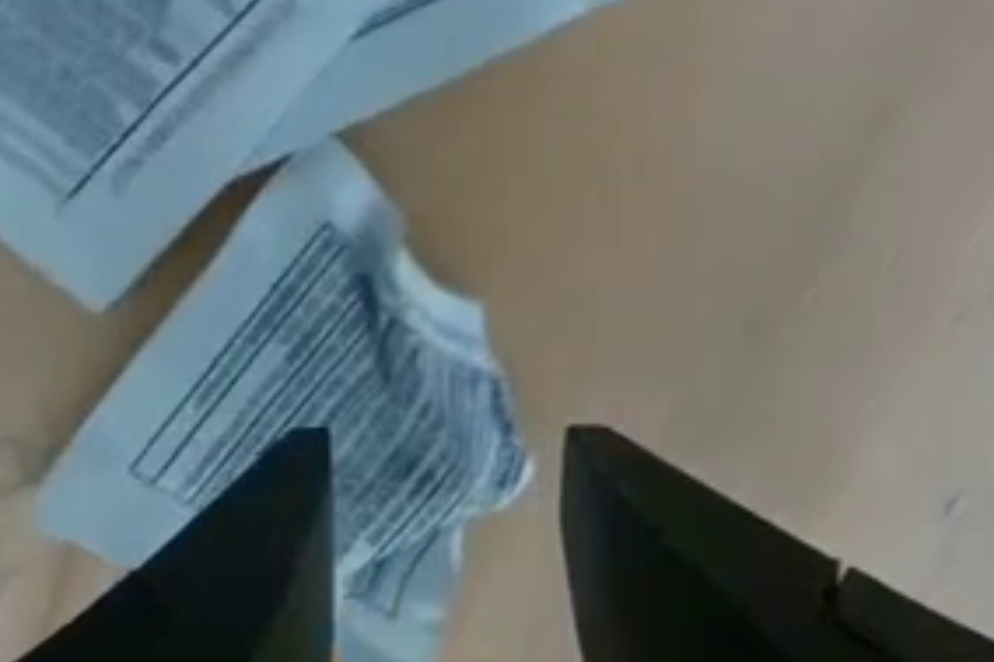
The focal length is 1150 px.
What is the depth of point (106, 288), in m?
0.11
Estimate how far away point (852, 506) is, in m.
0.13
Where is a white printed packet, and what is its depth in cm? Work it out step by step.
Location: (313, 338)
Endpoints: (165, 326), (516, 492)
Span in the image = √((516 - 165)² + (492 - 326)²) = 388 px
True span ≈ 4.2 cm
Distance from the camera = focal length × true span / span in the image = 1150 × 4.2 / 388 = 12.4 cm
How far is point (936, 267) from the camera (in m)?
0.12
